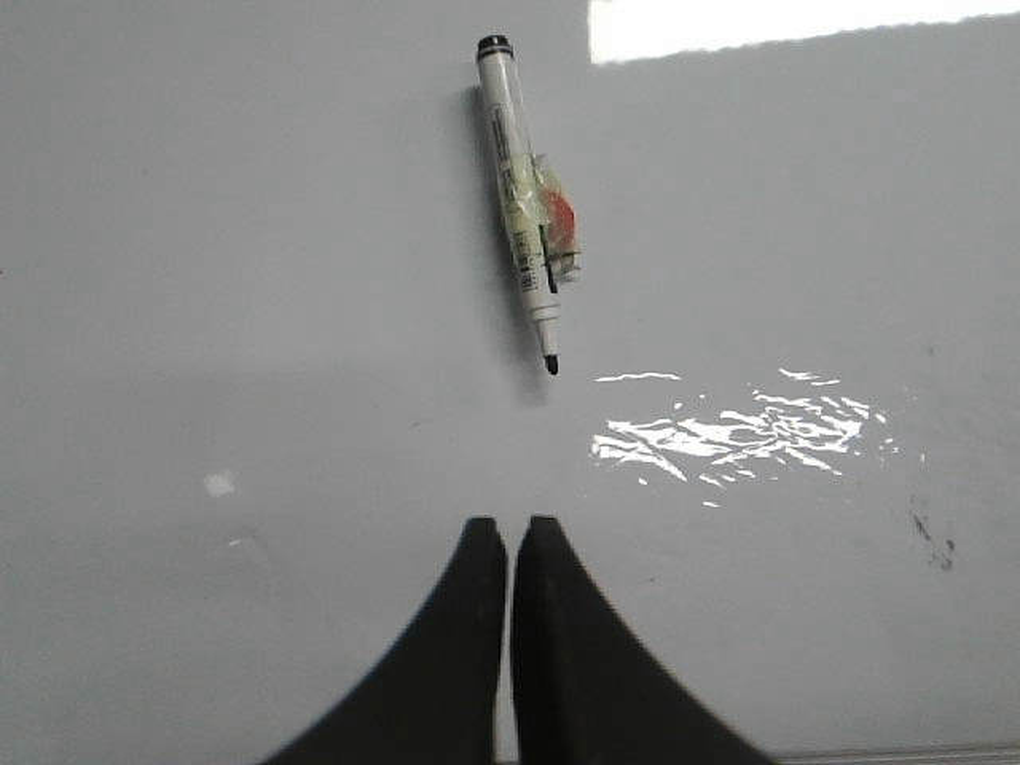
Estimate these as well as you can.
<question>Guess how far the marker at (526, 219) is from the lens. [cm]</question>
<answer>approx. 31 cm</answer>
